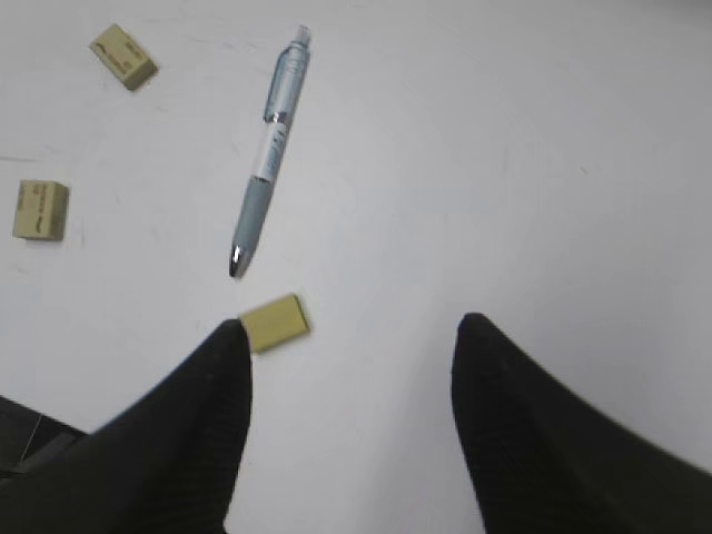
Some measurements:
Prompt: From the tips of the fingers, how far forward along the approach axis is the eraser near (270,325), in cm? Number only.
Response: 12.7

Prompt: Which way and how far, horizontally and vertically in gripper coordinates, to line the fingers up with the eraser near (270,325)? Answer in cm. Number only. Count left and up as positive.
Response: (3.8, -7.1)

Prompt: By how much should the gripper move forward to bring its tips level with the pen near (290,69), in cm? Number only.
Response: 21.1

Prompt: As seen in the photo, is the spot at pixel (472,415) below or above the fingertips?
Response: below

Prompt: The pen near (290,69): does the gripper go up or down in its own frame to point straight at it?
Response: up

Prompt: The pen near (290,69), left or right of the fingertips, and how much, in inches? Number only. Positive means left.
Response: 1.2

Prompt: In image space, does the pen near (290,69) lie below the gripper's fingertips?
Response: no

